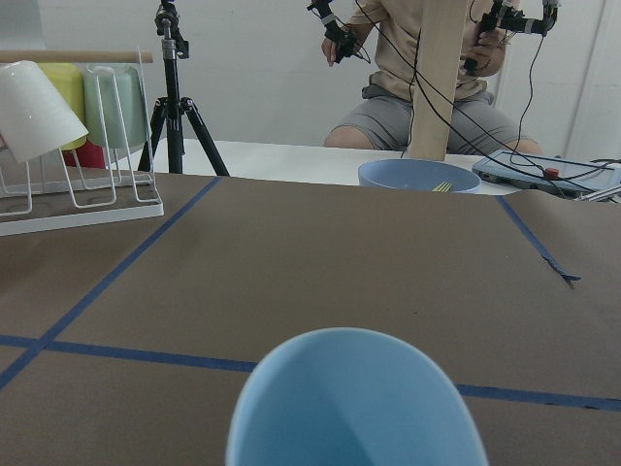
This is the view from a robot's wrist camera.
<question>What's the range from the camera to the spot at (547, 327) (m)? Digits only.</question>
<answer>0.348</answer>
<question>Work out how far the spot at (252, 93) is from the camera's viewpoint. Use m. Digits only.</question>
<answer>2.431</answer>
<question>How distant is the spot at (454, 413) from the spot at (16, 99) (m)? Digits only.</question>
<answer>0.457</answer>
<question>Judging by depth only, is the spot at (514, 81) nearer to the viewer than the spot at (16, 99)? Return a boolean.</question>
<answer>false</answer>
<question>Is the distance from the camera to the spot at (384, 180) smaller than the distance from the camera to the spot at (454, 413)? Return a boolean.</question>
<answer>false</answer>
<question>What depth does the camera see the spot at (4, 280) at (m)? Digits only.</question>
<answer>0.383</answer>
